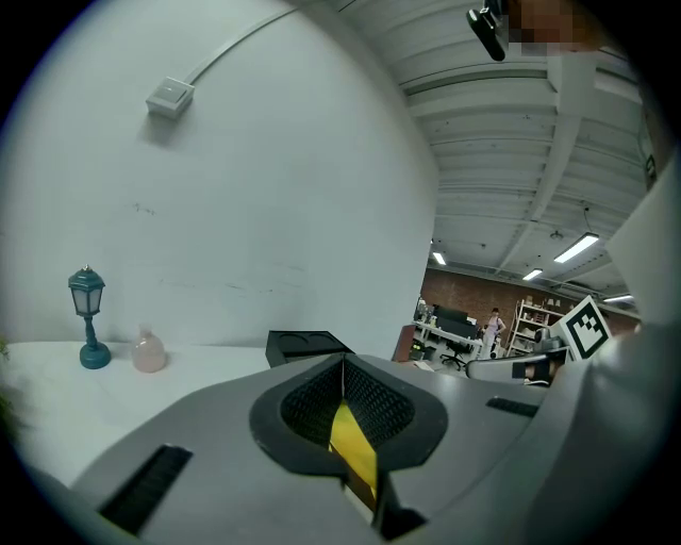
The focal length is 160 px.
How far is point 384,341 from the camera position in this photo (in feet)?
3.814

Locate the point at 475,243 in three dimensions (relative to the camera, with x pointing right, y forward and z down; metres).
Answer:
(3.225, 3.166, -0.758)

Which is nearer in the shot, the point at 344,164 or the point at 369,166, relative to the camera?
the point at 344,164

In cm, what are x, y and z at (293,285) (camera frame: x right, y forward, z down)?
(-15.7, 51.9, 3.7)

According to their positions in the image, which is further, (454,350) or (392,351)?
(454,350)

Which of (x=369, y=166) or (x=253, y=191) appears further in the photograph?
(x=369, y=166)

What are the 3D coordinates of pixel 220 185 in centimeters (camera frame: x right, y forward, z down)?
(-29.4, 31.1, -21.9)

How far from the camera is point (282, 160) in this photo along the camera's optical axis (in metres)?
0.404

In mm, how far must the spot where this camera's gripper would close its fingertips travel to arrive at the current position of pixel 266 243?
414

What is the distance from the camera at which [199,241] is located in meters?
0.306

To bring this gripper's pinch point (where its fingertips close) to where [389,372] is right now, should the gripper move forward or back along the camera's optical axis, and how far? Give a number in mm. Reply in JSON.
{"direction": "back", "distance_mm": 30}

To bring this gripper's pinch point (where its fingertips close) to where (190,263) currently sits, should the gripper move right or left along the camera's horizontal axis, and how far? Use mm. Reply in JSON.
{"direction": "left", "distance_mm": 363}

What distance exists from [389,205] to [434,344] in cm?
460.0

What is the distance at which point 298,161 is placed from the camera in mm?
439

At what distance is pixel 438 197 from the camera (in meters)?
2.141

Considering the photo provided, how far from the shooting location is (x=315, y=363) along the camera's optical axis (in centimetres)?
9.2

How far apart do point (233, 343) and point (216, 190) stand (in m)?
0.418

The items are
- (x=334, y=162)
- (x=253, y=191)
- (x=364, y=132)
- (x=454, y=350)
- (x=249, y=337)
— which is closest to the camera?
(x=253, y=191)

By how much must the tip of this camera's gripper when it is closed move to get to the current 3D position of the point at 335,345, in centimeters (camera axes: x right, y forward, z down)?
(-2.2, 34.0, 15.5)

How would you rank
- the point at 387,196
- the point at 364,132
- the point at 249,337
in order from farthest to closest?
the point at 387,196 → the point at 364,132 → the point at 249,337

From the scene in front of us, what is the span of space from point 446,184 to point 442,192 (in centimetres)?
18.7

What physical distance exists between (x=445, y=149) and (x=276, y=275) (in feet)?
6.738

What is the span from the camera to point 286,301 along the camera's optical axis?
1.682ft

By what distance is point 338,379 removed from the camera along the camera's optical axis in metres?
0.096

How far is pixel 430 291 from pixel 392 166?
206.70 inches

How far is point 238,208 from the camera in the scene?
1.171 feet

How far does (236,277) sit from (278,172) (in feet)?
1.048
